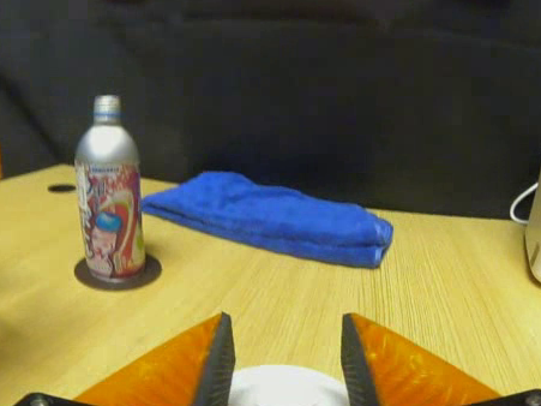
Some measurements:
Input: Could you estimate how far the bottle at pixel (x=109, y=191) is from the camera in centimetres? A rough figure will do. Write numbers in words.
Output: thirty-three centimetres
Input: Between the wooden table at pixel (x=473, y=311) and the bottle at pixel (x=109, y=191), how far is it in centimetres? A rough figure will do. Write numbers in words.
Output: thirty-seven centimetres
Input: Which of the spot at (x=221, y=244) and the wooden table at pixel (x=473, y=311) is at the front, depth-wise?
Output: the wooden table at pixel (x=473, y=311)
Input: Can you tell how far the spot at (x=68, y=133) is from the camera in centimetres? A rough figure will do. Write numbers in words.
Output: seventy-seven centimetres
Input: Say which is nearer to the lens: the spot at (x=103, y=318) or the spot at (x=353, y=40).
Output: the spot at (x=103, y=318)
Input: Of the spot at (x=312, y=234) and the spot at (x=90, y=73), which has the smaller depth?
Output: the spot at (x=312, y=234)
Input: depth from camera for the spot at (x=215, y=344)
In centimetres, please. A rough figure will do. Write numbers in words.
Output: twelve centimetres
